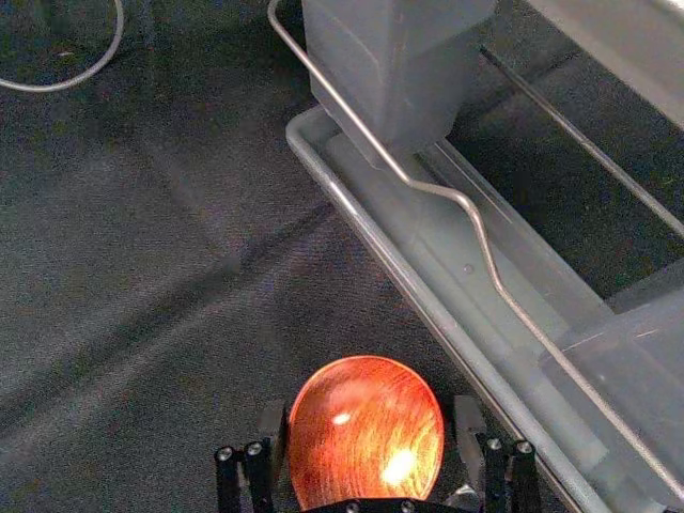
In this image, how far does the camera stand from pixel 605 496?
16.6cm

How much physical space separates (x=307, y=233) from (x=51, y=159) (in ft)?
0.500

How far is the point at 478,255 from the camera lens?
0.676 feet

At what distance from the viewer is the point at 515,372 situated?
0.183m

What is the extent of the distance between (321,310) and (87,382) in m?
0.112

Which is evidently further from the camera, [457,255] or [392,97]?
[457,255]

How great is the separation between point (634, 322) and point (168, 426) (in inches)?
7.11

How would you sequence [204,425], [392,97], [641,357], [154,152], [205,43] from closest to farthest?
[641,357] < [392,97] < [204,425] < [154,152] < [205,43]

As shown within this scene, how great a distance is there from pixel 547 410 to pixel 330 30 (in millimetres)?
176

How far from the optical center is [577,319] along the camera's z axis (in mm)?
204

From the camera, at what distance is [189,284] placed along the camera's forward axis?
0.690ft

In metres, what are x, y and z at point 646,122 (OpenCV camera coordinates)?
(0.188, -0.083, 0.257)

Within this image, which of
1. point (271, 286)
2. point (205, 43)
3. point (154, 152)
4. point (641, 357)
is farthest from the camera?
point (205, 43)

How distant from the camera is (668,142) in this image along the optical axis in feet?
0.828

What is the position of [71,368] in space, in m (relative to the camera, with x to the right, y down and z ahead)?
(-0.126, 0.052, 0.194)

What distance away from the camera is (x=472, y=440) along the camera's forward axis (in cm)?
13.8

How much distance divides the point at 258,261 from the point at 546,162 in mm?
176

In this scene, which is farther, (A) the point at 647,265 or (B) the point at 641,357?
(A) the point at 647,265

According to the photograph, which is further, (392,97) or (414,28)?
(392,97)

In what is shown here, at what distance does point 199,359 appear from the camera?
19.7 cm

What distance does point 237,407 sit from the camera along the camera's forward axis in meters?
0.189

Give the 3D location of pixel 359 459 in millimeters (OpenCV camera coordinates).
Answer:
(7, 81, 169)

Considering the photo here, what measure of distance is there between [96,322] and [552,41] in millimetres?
324
